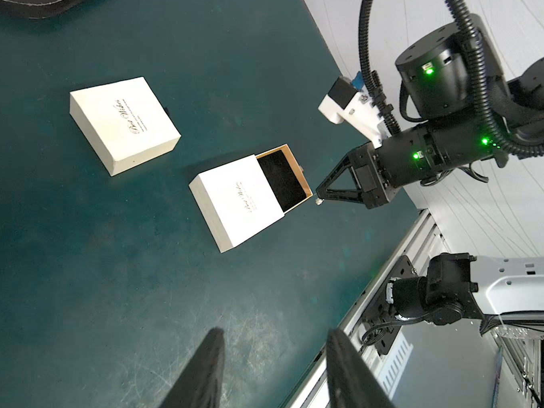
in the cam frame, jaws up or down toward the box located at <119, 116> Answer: Up.
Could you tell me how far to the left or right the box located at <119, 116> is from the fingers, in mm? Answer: Left: 165 mm.
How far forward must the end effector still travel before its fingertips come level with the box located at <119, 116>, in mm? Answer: ~222 mm.
